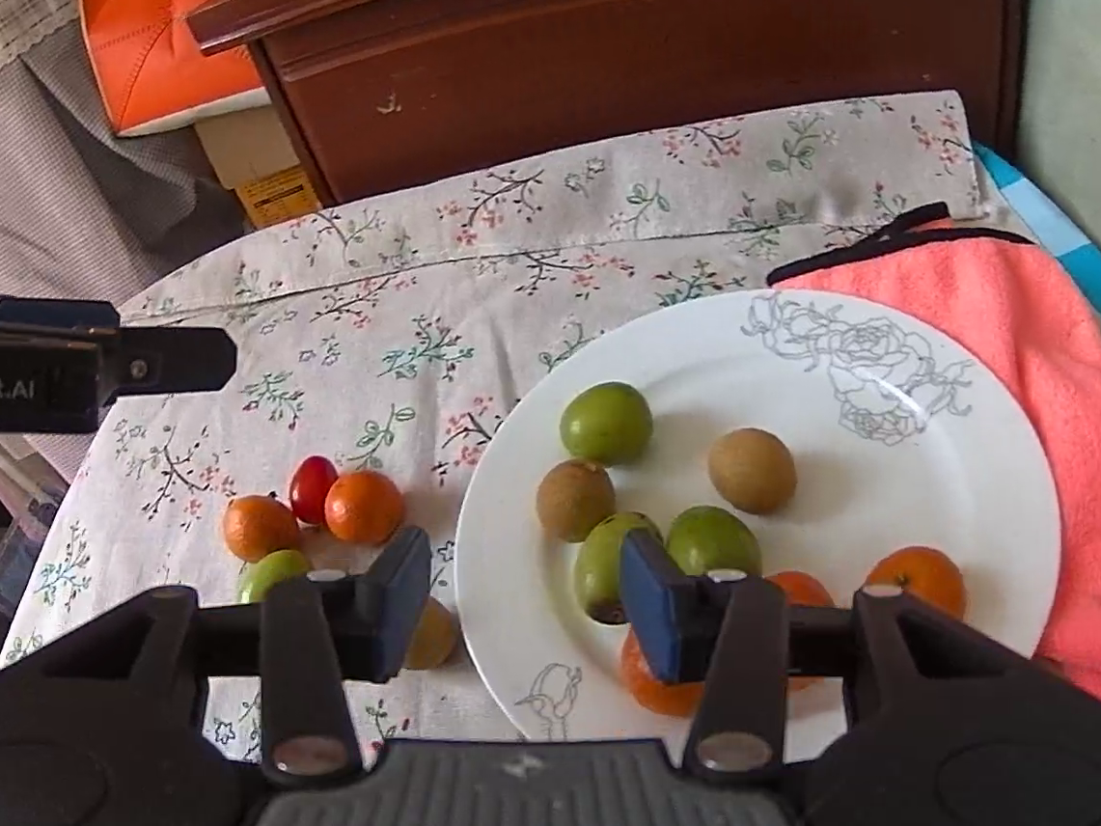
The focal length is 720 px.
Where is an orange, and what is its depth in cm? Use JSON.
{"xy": [362, 508], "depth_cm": 25.8}
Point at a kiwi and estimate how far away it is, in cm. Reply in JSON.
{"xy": [576, 494], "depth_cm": 22.9}
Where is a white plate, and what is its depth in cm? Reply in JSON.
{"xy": [914, 447], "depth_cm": 22.2}
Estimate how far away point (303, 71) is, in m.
0.377
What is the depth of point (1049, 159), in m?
0.330
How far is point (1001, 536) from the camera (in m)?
0.182
